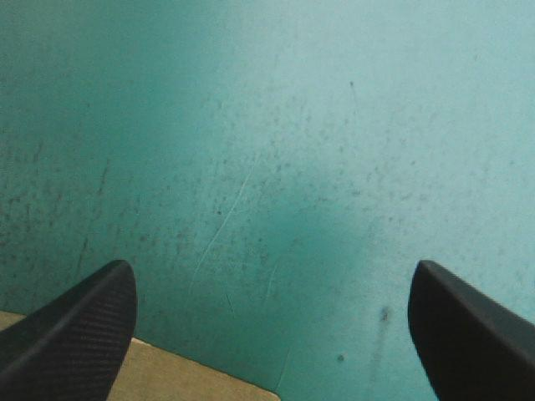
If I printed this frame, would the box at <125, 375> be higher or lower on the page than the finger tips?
lower
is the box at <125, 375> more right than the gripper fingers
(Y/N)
N
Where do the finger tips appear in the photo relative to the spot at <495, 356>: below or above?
above
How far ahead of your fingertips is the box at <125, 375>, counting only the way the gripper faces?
9.7 cm
